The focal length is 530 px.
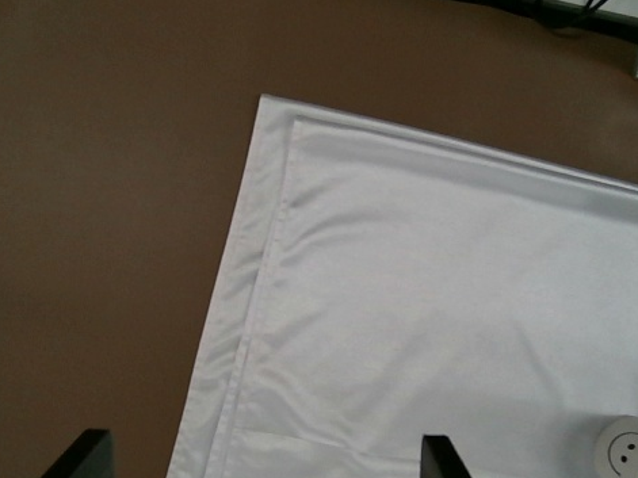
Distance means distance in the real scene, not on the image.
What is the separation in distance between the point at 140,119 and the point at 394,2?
1.036 ft

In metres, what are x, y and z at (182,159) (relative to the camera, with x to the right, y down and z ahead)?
(-0.154, -0.089, 0.588)

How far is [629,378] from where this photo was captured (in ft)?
1.950

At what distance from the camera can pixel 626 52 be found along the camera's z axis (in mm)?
608

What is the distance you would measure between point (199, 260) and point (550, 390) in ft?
1.381

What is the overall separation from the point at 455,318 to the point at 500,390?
96 millimetres

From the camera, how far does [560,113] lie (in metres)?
0.602

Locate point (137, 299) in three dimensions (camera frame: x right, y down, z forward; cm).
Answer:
(-20.4, 6.9, 58.1)

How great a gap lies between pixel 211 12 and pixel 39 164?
0.848 feet

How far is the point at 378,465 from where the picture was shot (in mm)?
581

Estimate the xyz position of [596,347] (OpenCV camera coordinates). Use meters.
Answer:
(0.312, 0.122, 0.594)

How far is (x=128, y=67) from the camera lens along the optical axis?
23.20 inches

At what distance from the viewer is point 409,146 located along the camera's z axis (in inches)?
23.36

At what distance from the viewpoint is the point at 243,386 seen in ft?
1.899

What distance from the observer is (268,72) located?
59.4 cm

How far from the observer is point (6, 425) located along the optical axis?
571 mm

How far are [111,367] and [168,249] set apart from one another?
148mm

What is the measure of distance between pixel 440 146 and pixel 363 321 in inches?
8.39
